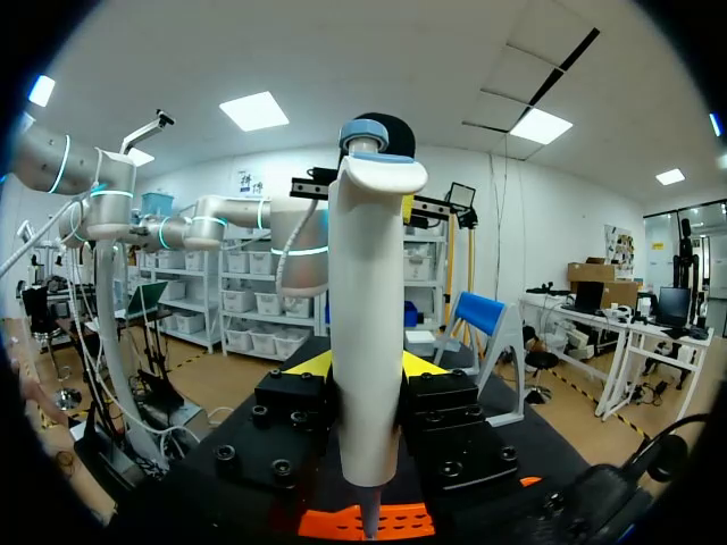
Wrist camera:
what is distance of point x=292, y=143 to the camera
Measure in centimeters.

Looks like 272.1 cm.

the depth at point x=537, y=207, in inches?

Point x=537, y=207 sits about 103.7 in away.

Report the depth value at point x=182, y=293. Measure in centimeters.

Estimated at 260.3 cm.

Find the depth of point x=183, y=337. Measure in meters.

It's 2.323 m away.

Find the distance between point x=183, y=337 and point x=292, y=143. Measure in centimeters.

approx 292.2 cm

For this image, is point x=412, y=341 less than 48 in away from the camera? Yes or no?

yes

